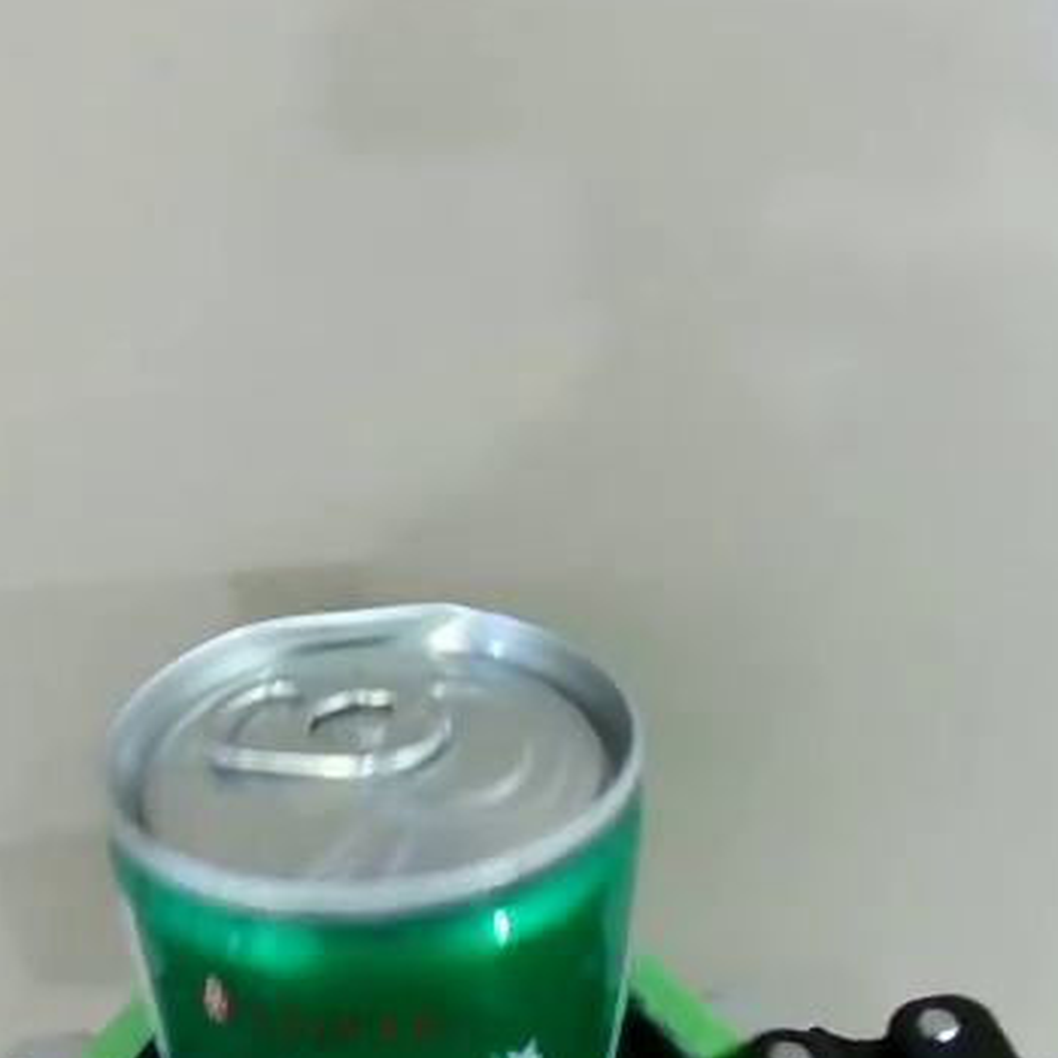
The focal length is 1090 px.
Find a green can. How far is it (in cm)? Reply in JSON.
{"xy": [377, 804], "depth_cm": 10.0}
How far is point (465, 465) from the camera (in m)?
0.13
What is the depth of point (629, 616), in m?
0.14
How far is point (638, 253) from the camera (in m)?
0.12
